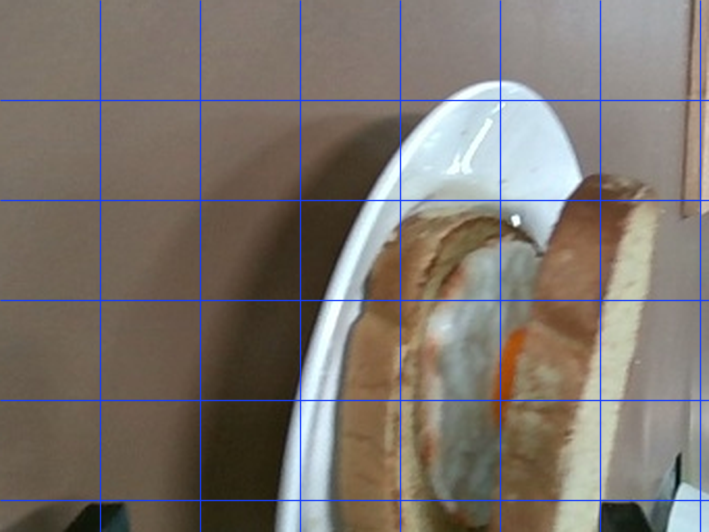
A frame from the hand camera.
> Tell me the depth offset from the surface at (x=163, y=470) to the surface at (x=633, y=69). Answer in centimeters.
approx. 33.0 cm
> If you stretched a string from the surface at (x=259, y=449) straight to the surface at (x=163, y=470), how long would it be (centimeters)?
approx. 3.4 cm
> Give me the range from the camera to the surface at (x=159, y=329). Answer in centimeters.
approx. 17.6 cm
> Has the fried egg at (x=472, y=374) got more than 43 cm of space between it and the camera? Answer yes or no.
no
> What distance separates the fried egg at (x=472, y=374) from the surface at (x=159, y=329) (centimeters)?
approx. 10.0 cm
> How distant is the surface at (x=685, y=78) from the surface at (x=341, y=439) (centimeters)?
approx. 57.7 cm
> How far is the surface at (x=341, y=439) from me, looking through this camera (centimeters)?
approx. 22.6 cm
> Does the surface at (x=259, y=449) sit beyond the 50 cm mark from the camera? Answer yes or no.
no
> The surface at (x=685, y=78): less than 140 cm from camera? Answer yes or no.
yes
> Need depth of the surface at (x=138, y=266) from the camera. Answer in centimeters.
approx. 16.9 cm
